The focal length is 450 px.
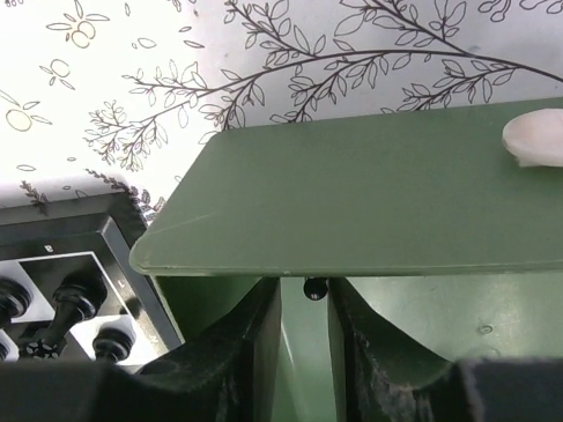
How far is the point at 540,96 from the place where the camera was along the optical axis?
12.6 centimetres

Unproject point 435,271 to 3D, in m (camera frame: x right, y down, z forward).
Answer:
(0.028, 0.011, 0.080)

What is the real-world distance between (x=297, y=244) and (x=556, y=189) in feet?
0.181

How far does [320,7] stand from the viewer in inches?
4.83

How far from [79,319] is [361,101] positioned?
0.128 m

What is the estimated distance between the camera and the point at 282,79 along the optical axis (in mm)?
135

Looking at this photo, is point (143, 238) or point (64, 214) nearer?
point (143, 238)

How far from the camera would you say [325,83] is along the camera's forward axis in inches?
5.27

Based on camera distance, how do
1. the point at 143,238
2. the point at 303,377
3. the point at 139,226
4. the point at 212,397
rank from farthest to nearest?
1. the point at 303,377
2. the point at 139,226
3. the point at 143,238
4. the point at 212,397

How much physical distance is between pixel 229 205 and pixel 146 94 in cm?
5.9

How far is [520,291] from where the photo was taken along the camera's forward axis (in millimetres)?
164

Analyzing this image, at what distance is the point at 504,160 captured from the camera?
10.4 cm

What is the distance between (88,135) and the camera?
0.513 ft

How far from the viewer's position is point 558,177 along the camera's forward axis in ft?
0.309

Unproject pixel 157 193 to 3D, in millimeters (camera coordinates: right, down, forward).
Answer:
(-44, -6, 166)

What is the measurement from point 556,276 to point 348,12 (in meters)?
0.119

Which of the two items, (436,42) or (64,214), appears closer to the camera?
(436,42)

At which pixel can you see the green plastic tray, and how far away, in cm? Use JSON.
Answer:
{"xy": [395, 195], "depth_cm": 9.9}
